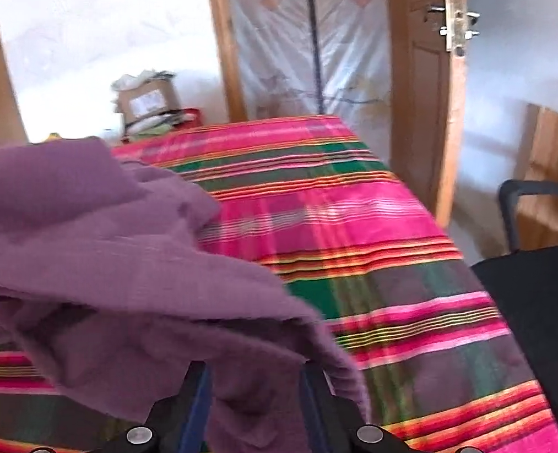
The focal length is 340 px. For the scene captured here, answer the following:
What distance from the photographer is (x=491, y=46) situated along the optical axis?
99.0 centimetres

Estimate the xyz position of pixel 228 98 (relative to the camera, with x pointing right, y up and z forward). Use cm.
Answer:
(-20.6, 54.9, 136.7)

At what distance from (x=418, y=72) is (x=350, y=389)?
1274 mm

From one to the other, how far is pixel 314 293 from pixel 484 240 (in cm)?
139.9

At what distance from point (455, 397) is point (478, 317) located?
0.065 meters

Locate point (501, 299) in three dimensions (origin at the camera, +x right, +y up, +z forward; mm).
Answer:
(467, -131, 587)

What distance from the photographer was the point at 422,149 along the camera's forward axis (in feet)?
3.640

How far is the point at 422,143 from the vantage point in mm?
1105

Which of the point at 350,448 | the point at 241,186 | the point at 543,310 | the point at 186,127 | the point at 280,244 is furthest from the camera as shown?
the point at 186,127

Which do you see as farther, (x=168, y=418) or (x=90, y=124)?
(x=90, y=124)

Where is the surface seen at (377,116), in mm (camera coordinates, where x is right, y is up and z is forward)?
(543, 623, 1768)

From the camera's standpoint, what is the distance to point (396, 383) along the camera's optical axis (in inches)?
6.28

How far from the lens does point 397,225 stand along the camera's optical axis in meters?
0.280

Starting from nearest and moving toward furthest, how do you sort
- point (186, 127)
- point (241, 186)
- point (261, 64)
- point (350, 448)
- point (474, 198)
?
point (350, 448)
point (241, 186)
point (186, 127)
point (474, 198)
point (261, 64)

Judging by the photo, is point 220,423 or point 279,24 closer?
point 220,423

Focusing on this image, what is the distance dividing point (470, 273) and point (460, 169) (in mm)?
1436

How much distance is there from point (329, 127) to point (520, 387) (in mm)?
473

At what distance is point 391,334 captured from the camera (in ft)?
0.615

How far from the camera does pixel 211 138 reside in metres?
0.548

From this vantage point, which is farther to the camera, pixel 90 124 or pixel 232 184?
pixel 90 124

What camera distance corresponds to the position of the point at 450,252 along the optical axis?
247 millimetres

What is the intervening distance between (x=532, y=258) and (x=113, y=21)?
164.4 cm

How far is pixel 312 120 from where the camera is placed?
1.932ft
